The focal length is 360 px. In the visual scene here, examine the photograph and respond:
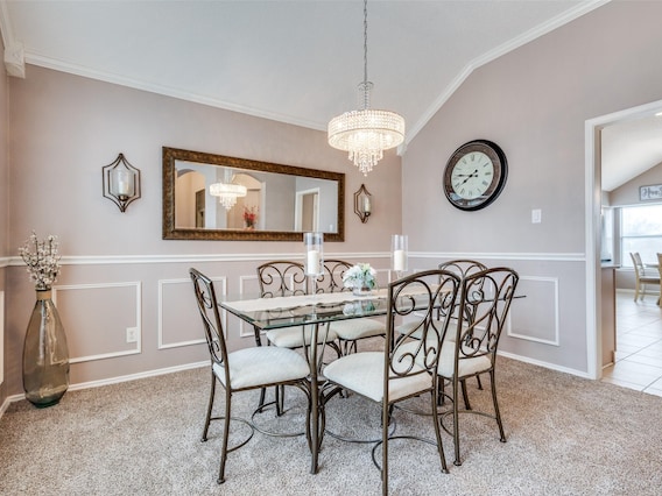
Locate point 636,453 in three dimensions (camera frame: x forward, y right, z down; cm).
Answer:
(184, 155, 104)

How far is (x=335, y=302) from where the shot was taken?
83.5 inches

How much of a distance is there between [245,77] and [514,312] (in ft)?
10.8

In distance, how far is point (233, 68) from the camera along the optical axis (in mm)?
2994

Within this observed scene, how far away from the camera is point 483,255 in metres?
3.67

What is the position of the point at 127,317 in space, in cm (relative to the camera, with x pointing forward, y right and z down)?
(281, -162, 55)

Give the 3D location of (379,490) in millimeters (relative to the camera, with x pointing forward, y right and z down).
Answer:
(1552, 209, 1055)

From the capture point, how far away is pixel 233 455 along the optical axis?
5.92 feet

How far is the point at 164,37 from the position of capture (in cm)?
265

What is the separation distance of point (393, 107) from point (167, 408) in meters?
3.56

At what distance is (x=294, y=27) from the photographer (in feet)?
9.23

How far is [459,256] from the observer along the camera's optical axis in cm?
388

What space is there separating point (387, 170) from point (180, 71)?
250 centimetres

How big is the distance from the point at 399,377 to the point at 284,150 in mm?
2696

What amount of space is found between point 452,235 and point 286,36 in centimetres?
256

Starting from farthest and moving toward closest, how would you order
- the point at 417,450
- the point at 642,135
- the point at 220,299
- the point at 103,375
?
the point at 642,135, the point at 103,375, the point at 220,299, the point at 417,450

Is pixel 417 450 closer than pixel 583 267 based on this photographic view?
Yes

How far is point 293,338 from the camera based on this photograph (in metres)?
2.38

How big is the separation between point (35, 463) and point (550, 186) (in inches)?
157

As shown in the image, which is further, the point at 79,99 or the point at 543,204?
the point at 543,204

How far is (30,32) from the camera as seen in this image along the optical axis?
2364 millimetres

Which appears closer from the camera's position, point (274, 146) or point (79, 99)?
point (79, 99)

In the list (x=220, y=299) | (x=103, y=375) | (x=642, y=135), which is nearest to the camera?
(x=220, y=299)
